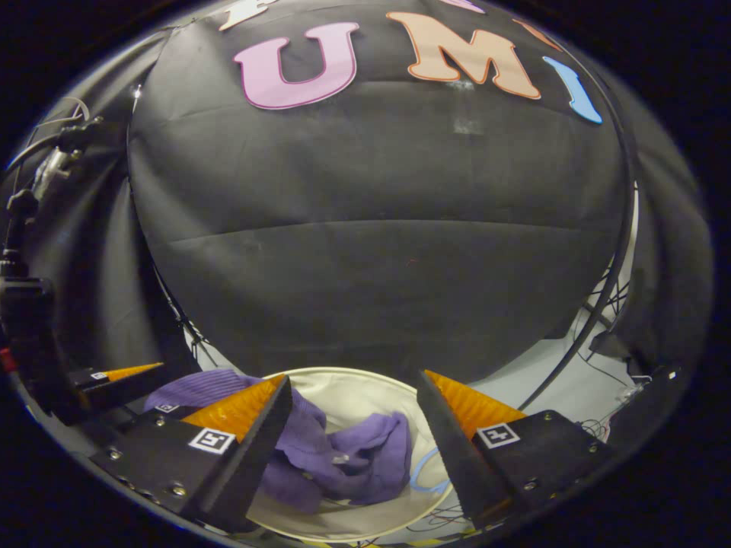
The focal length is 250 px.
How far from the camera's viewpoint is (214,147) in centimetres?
36.4

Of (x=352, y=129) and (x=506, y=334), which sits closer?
(x=352, y=129)

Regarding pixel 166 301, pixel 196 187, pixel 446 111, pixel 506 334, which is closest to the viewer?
pixel 446 111

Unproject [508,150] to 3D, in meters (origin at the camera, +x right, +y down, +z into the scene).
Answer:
(0.300, -0.291, 0.378)

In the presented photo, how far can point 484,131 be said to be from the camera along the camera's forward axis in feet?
1.198

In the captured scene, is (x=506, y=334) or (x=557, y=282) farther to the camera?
(x=506, y=334)

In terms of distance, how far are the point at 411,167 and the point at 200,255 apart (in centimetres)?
49.8

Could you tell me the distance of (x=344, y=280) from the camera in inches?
19.75

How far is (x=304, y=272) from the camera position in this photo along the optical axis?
1.611ft

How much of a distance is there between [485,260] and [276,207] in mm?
452

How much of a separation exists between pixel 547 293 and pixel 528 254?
0.170 metres

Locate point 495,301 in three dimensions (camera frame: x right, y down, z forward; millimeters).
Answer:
(325, 74, 542)

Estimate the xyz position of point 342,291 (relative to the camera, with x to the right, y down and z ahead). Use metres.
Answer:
(-0.049, 0.041, 0.513)

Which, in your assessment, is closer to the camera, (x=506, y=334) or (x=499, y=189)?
(x=499, y=189)

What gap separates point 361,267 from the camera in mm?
489

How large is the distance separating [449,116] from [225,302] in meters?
0.687

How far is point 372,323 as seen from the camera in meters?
0.559

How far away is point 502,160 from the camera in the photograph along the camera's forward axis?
1.279 feet

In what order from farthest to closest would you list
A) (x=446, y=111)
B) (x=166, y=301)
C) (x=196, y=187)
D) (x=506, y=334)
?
1. (x=506, y=334)
2. (x=166, y=301)
3. (x=196, y=187)
4. (x=446, y=111)

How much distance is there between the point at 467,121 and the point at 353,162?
25.3cm

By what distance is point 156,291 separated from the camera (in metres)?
0.469

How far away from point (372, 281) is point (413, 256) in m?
0.101

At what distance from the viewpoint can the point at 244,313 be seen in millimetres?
539
